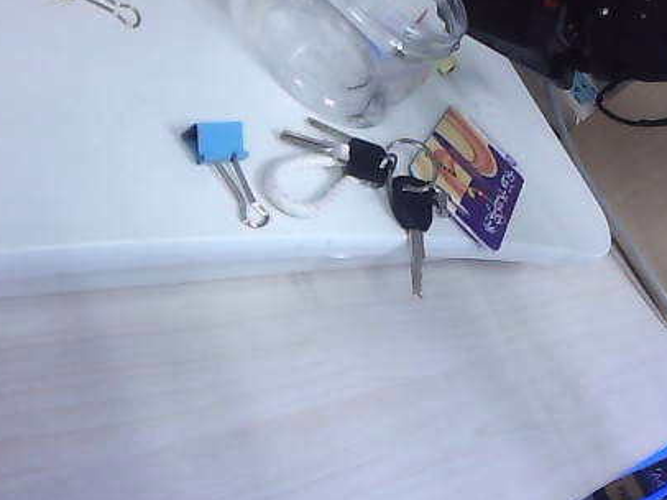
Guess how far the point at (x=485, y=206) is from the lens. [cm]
43.2 centimetres
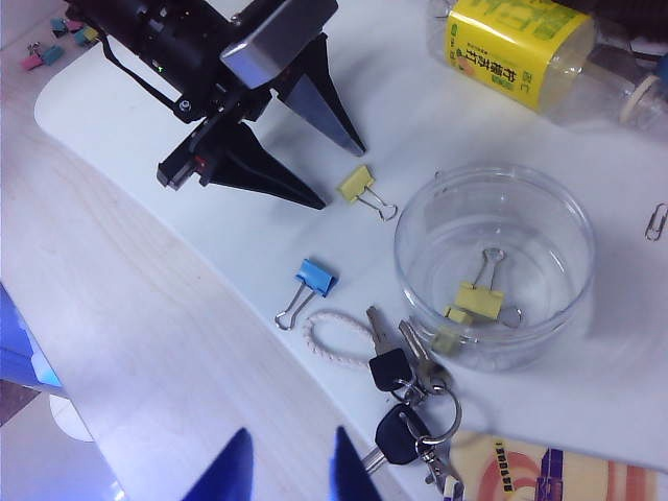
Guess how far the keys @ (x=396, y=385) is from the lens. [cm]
26.8 centimetres
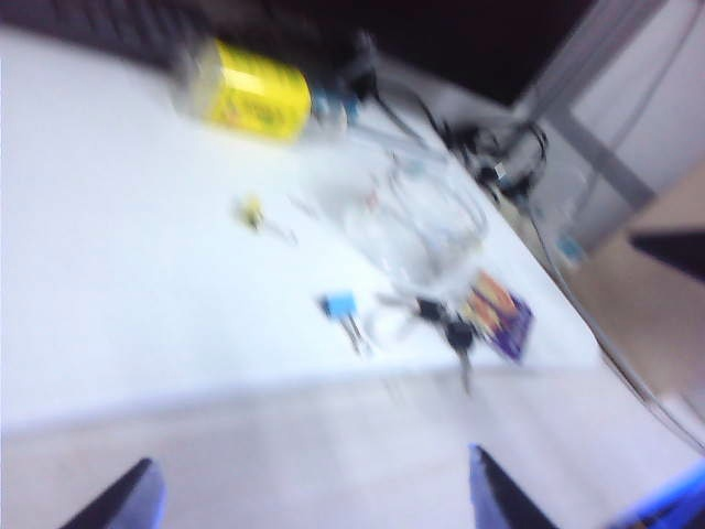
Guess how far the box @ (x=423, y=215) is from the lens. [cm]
40.3 centimetres
